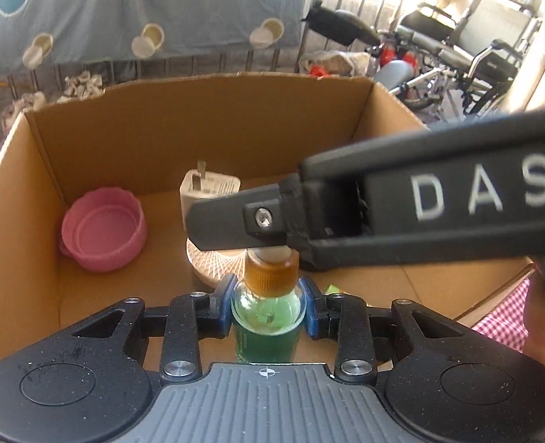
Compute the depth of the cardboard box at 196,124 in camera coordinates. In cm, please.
22.2 centimeters
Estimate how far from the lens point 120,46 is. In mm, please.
1038 millimeters
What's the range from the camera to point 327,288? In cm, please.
21.4 centimeters
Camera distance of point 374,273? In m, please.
0.236 meters
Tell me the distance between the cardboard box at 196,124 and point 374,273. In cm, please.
18.8 centimeters
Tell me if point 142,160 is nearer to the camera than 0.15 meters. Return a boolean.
False
